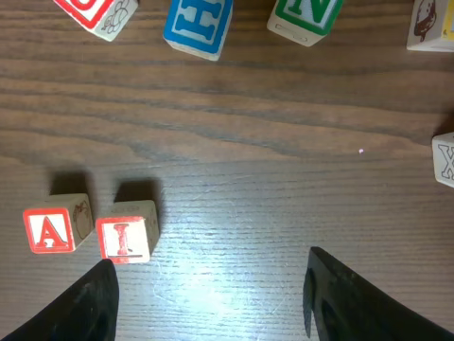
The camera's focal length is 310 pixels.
Operator: Check whether the blue block at [199, 17] sits less than 0.08 meters away from the jaw tips. (yes/no)
Robot: No
Operator: Estimate the left/right move needed to align the gripper with the cube at [127, 228]. Answer in meters.
Robot: 0.046 meters left
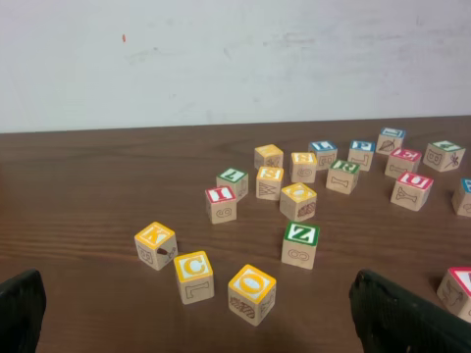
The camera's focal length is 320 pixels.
Operator: Check whether the cube at [252, 288] sits less than 0.08 meters away from the jaw tips. (yes/no)
Robot: No
